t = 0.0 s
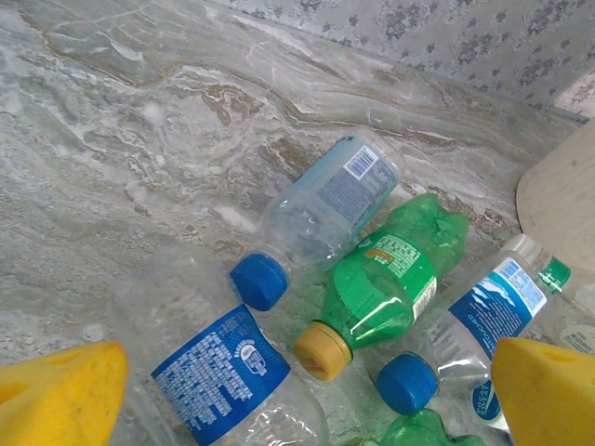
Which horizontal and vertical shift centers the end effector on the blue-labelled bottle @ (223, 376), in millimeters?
36 to the left, 58 down
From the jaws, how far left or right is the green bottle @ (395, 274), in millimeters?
53 to the right
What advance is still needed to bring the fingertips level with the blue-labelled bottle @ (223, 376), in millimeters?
46
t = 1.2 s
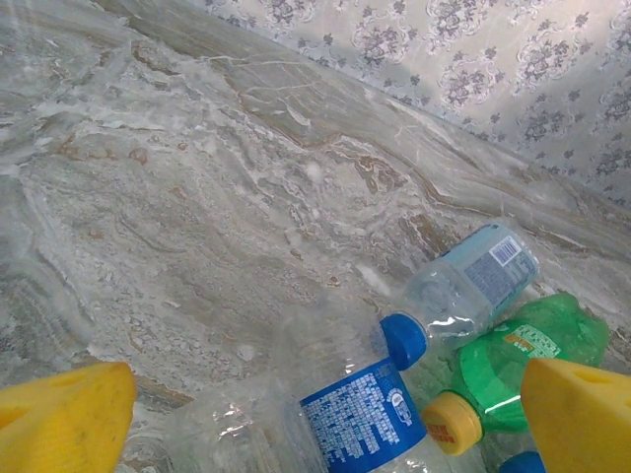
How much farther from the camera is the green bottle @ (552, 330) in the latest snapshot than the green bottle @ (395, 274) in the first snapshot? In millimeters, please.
37
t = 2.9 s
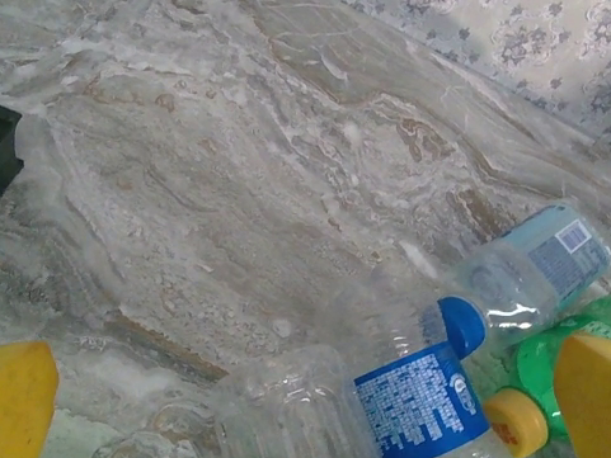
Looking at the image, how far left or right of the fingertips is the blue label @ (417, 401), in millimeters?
51 to the right
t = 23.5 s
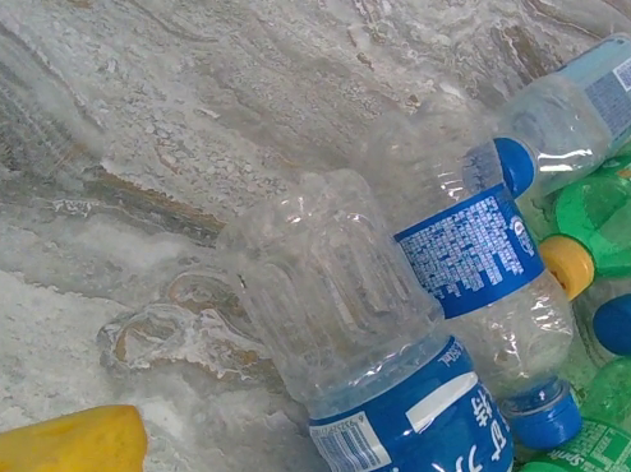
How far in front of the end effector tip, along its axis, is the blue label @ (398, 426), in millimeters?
46
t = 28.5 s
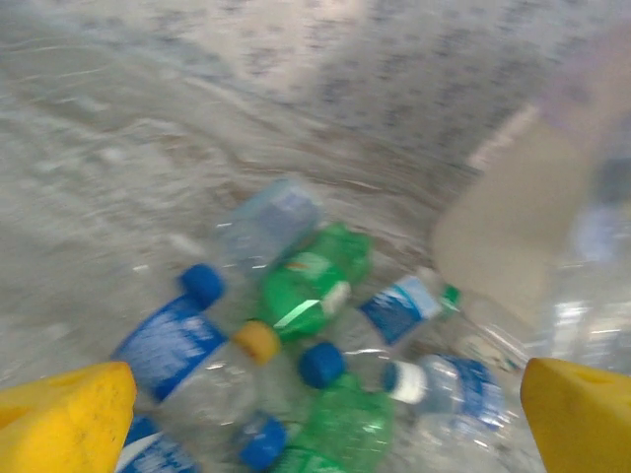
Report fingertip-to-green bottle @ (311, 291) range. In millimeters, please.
197
